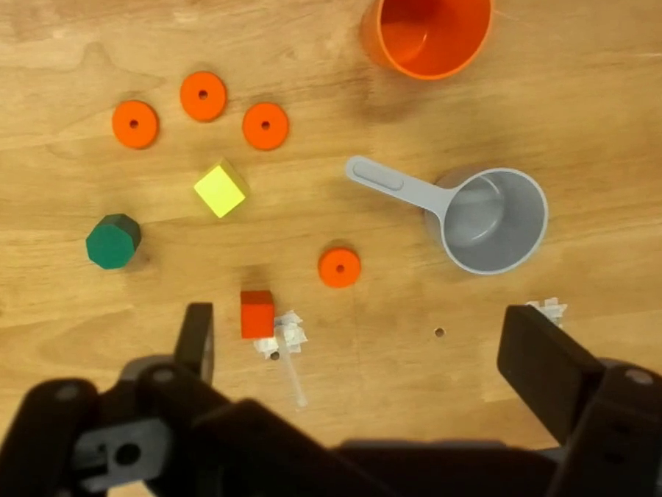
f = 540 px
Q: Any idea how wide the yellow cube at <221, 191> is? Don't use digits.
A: four centimetres
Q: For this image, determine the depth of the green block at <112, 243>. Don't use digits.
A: forty-three centimetres
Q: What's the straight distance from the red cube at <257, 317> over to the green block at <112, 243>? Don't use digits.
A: fourteen centimetres
